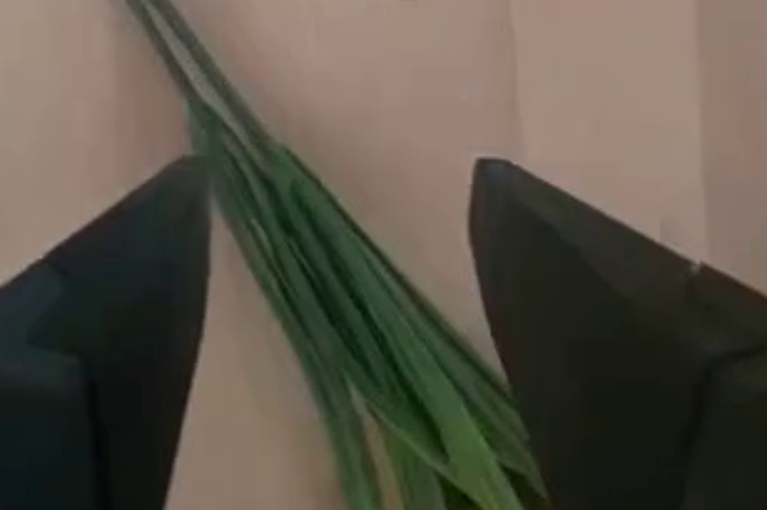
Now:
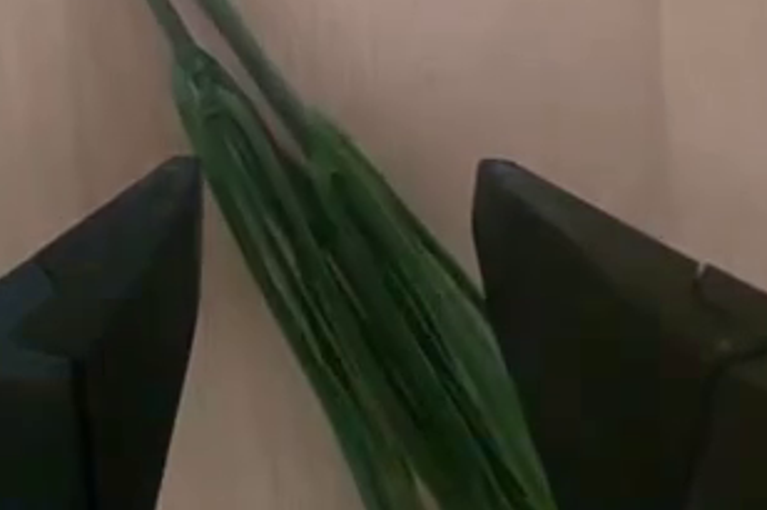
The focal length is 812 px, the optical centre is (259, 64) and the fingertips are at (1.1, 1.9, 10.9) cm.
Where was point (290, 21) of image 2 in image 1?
[263, 77]
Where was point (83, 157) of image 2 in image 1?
[125, 168]
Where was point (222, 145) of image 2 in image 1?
[219, 162]
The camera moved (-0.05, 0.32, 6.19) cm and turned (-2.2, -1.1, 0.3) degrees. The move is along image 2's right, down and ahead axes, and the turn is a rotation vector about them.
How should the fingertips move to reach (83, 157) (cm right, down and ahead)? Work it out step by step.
Match in image 1: (125, 168)
Lens distortion: small
Corrected for the turn = (125, 168) rotated by (2.2, 1.1, -0.3) degrees = (142, 137)
Parallax in x = 142 − 83 = 59 px
Pixels from centre = 142 − 259 = -117 px
Depth = (focal length × move right − pixels from centre × move ahead) / parallax = (812 × (-0.05) − (-117) × 6.19) / 59 = (-40.6 − (-724.23)) / 59 = 683.63 / 59 = 11.6 cm
Right of the camera = (x − centre x) × depth / focal length = (83 − 259) × 11.6 / 812 = -2.5 cm
Down from the camera = (y − centre y) × depth / focal length = (157 − 64) × 11.6 / 812 = 1.3 cm
Offset = (right, down, depth) − fingertips = (-2.5, 1.3, 11.6) − (1.1, 1.9, 10.9) = (-3.6, -0.6, 0.7) cm
Between the fingers? maybe
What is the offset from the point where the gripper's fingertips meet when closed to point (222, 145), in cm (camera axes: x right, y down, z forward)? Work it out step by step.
Match in image 1: (219, 162)
Lens distortion: small, but the point shifts too little to triangulate reliably
Depth by eye ≈ 12.1 cm
Right of the camera = (x − centre x) × depth / focal length = (222 − 259) × 12.1 / 812 = -0.6 cm
Down from the camera = (y − centre y) × depth / focal length = (145 − 64) × 12.1 / 812 = 1.2 cm
Offset = (right, down, depth) − fingertips = (-0.6, 1.2, 12.1) − (1.1, 1.9, 10.9) = (-1.7, -0.7, 1.2) cm
Between the fingers? maybe
